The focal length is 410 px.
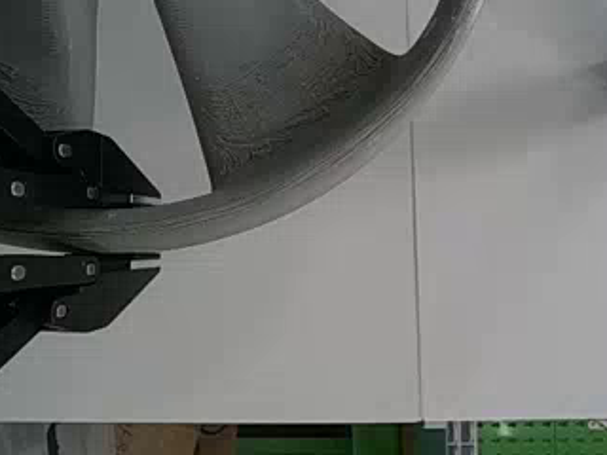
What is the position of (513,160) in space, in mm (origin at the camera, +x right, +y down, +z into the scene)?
(180, -58, 341)

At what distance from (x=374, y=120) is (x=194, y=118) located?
6.8cm

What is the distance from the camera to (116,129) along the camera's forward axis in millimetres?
387

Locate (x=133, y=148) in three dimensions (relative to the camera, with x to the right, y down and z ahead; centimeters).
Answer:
(-15.6, -7.2, 38.5)

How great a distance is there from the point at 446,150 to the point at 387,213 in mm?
74

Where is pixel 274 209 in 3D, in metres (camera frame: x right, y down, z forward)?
(-0.009, -0.006, 0.130)

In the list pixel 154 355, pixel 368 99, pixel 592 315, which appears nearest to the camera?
pixel 368 99

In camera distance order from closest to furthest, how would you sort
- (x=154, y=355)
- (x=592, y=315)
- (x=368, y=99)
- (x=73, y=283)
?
1. (x=73, y=283)
2. (x=368, y=99)
3. (x=592, y=315)
4. (x=154, y=355)

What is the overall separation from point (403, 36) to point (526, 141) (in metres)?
0.139

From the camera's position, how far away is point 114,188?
130 mm

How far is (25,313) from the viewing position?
107mm

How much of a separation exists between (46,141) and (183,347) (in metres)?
0.302

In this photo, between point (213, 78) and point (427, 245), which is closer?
point (213, 78)

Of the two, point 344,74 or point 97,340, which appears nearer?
point 344,74

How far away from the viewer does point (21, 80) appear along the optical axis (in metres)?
0.144

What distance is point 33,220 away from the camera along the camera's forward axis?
111 mm

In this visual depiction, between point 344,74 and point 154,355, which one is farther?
point 154,355

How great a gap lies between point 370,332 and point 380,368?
1.32 inches

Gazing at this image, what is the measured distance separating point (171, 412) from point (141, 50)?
336 mm

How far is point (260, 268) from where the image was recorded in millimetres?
371

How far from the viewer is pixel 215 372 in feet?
1.240

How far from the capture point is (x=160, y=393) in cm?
38.5

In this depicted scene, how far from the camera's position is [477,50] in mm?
343
